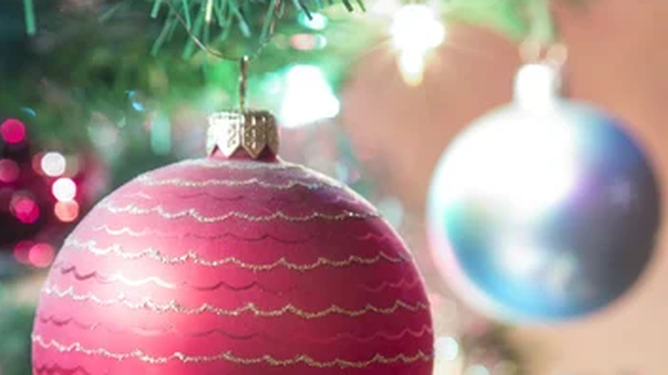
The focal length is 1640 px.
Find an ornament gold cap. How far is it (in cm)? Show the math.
Pixel: (243, 133)
Edge pixels: (209, 133), (277, 133)
Size in pixels = 277 − 209 = 68 px
Physical size ≈ 1.4 cm
Depth = focal length × physical size ÷ size in pixels = 1640 × 1.4 ÷ 68 = 33.8 cm
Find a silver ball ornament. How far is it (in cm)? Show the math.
Pixel: (544, 207)
Edge pixels: (511, 321), (557, 71)
Size in pixels = √((557 − 511)² + (321 − 71)²) = 254 px
Physical size ≈ 8.2 cm
Depth = focal length × physical size ÷ size in pixels = 1640 × 8.2 ÷ 254 = 52.9 cm
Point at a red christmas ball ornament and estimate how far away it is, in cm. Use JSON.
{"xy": [231, 347], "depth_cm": 30.4}
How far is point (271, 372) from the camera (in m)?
0.305
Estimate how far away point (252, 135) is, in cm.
33.4
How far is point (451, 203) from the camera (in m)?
0.540
